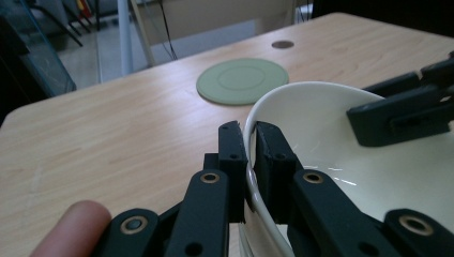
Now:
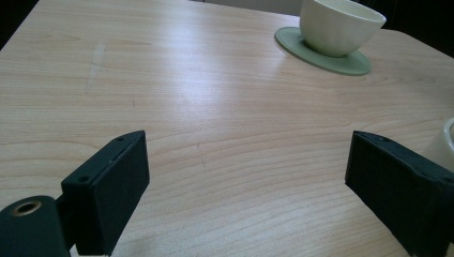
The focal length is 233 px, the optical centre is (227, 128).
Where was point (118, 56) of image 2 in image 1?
[52, 174]
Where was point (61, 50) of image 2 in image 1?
[6, 189]
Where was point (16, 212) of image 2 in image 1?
on the gripper
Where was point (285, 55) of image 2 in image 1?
[202, 104]
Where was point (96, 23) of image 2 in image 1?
[38, 144]
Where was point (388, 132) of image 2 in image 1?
hidden
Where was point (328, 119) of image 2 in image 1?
hidden
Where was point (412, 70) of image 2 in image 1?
[336, 62]
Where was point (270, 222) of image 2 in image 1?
out of view
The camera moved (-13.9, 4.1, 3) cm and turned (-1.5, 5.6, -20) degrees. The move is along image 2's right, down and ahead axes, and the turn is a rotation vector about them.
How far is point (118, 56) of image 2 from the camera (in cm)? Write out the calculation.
In image 1: (52, 174)
Lens distortion: small
Without the rotation = (52, 174) rotated by (1.5, -5.6, 20) degrees = (9, 100)
Parallax in x = 9 − 118 = -109 px
Pixels from centre = 9 − 227 = -218 px
Depth = (focal length × move right − pixels from centre × move ahead) / parallax = (233 × (-13.9) − (-218) × 3) / (-109) = (-3238.7 − (-654)) / (-109) = -2584.7 / (-109) = 23.7 cm
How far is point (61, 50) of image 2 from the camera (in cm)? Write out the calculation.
In image 1: (6, 189)
Lens distortion: small
Without the rotation = (6, 189) rotated by (1.5, -5.6, 20) degrees = (-49, 97)
Parallax in x = -49 − 61 = -110 px
Pixels from centre = -49 − 227 = -276 px
Depth = (focal length × move right − pixels from centre × move ahead) / parallax = (233 × (-13.9) − (-276) × 3) / (-110) = (-3238.7 − (-828)) / (-110) = -2410.7 / (-110) = 21.9 cm
